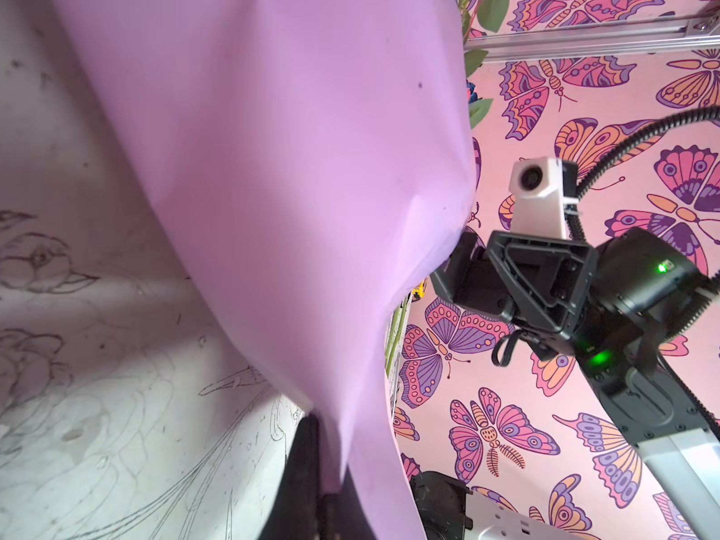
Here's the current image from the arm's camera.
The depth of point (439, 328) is 746 mm.
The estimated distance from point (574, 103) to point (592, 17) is 131 mm.
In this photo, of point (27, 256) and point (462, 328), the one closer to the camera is point (27, 256).
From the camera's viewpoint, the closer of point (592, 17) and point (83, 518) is point (83, 518).
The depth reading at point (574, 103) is 666 mm.
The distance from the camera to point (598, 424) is 662 mm.
